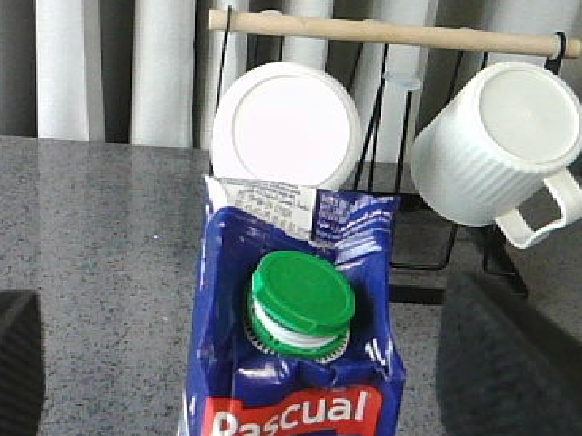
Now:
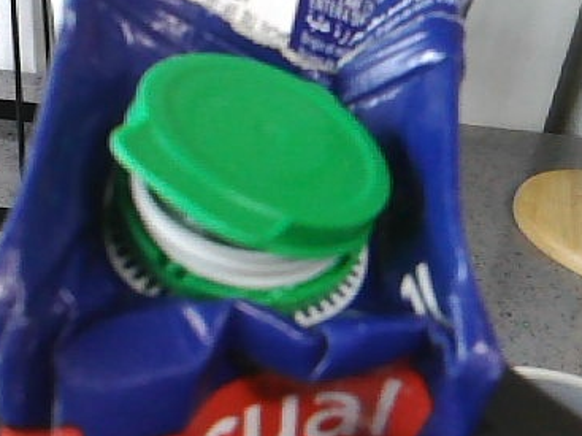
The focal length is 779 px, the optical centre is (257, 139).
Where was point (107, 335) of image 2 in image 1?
on the gripper
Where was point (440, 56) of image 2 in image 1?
moved
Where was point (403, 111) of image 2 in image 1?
moved
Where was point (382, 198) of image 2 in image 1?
moved
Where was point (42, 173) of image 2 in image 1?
moved
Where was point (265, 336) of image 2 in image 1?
moved
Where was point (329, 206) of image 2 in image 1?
moved
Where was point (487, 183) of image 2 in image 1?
out of view
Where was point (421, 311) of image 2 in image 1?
on the gripper
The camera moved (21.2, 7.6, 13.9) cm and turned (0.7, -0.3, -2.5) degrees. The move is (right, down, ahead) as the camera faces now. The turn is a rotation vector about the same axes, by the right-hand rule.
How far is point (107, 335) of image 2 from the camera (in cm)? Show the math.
Match in image 1: it moves with the camera, so can't triangulate
Estimated depth ≈ 7.7 cm
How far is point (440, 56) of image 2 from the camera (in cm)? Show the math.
Match in image 1: it moved, so can't triangulate
Estimated depth ≈ 10.2 cm
